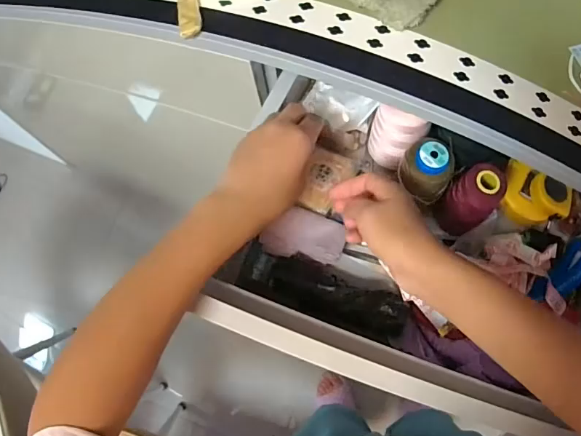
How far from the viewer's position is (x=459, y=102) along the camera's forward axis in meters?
0.374

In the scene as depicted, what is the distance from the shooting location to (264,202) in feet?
1.102

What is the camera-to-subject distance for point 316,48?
15.65 inches

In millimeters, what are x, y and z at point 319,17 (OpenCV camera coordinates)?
(20, -196, 407)

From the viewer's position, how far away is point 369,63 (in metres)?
0.391

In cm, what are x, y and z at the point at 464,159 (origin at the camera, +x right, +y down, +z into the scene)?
(16.5, -6.0, 40.6)

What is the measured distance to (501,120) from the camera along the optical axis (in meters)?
0.366

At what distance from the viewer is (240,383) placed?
1.406 meters

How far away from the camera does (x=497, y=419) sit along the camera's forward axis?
301 millimetres

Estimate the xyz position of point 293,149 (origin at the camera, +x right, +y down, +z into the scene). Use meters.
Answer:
(0.001, -0.054, 0.352)

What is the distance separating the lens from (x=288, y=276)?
45.7cm

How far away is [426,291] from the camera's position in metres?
0.319

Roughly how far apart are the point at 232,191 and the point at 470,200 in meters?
0.221
